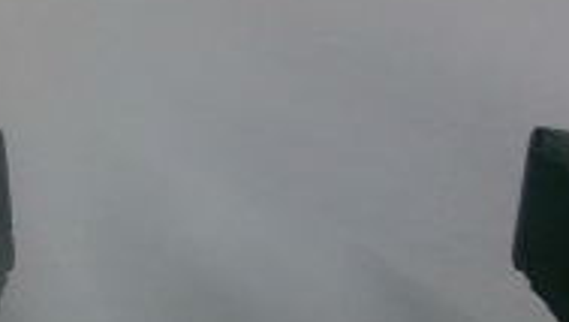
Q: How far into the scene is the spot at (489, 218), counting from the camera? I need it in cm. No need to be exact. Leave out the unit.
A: 14
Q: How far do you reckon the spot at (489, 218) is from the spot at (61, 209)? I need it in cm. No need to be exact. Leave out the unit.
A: 9
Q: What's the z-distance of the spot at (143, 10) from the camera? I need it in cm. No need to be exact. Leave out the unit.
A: 17
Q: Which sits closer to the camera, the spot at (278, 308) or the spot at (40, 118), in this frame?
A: spot at (278, 308)
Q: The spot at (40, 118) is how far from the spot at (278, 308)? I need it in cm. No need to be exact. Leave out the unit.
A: 7
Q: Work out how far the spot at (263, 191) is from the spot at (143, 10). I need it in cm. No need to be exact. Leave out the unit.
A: 6
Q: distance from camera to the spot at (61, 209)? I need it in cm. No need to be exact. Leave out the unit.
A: 14
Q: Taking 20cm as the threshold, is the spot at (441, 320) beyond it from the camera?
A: No.
